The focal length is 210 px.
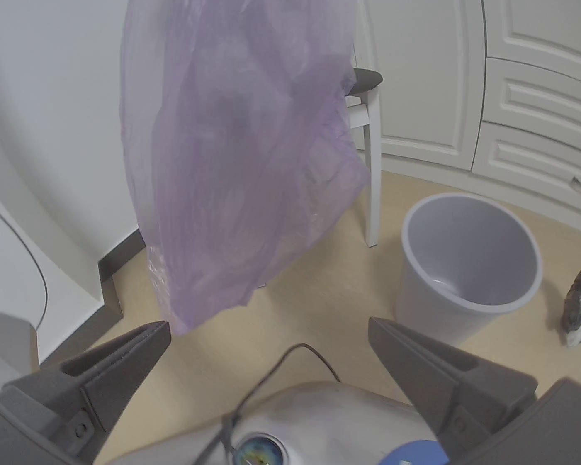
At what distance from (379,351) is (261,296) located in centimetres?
50.8

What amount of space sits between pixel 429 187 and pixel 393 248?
333 mm

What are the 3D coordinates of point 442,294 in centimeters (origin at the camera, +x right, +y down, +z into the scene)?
(18.9, 7.8, 23.6)

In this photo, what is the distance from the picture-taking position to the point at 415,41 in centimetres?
43.1

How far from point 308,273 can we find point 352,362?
0.835 ft

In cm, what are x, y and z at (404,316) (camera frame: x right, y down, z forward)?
(22.4, 16.4, 38.8)

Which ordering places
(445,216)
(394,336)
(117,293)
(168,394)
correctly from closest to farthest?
(394,336) < (445,216) < (168,394) < (117,293)

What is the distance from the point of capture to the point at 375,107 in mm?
343

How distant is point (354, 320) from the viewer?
472 millimetres

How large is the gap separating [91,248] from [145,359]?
95.8 cm

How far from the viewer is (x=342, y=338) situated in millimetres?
450

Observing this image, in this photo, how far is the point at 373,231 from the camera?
21.88 inches

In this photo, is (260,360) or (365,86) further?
(260,360)

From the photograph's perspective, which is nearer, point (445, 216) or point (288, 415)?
point (288, 415)

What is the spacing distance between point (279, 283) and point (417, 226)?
1.229 feet

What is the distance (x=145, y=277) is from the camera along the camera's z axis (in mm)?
717

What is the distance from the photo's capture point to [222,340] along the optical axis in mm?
500

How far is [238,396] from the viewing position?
397mm

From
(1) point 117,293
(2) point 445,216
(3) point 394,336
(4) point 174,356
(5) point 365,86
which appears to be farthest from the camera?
(1) point 117,293

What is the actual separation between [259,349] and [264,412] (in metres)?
0.291

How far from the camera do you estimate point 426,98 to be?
537 mm

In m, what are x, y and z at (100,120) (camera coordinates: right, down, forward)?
(-0.677, -0.399, 0.531)
